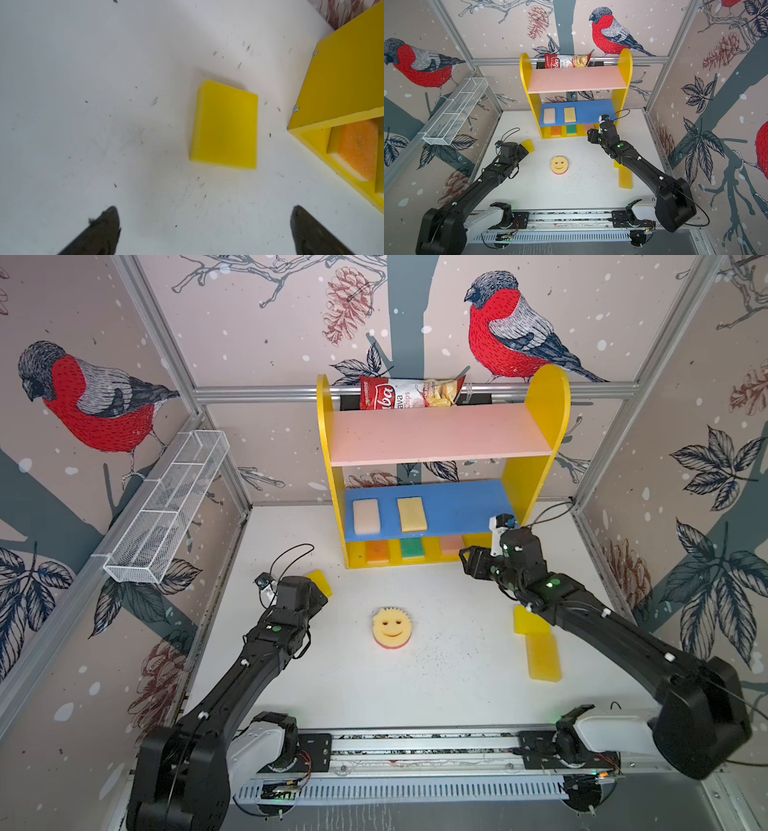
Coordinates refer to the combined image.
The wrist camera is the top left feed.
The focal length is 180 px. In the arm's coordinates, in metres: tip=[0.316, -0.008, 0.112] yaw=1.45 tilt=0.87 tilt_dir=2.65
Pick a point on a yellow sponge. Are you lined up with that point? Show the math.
Yellow sponge: pixel (223, 125)
Spot straight below the gripper: (161, 196)
Error right in the image ≈ 0.058 m
Error up in the image ≈ 0.068 m
Image right, in the arm's axes = (cos(yaw), sin(yaw)) = (cos(1.45), sin(1.45)) = (0.121, 0.993)
Image up, in the arm's axes = (-sin(yaw), cos(yaw)) = (-0.993, 0.121)
Move = error right × image right + error up × image up = 0.058 × (0.121, 0.993) + 0.068 × (-0.993, 0.121) = (-0.061, 0.066) m
Target = tip + move = (0.316, -0.008) + (-0.061, 0.066) = (0.255, 0.058) m
Distance to move = √((-0.061)² + 0.066²) = 0.090 m
Lined up (within 0.02 m)? 0.090 ≥ 0.02, so no
